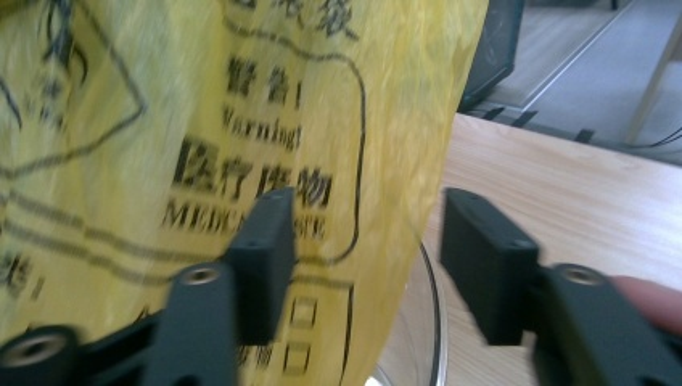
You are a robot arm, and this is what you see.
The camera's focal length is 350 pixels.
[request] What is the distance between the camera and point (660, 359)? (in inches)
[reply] Approximately 1.9 in
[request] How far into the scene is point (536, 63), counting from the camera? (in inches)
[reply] Approximately 78.6 in
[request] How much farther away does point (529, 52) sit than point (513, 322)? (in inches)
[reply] Approximately 80.7 in
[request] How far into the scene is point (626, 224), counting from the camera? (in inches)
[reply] Approximately 11.6 in
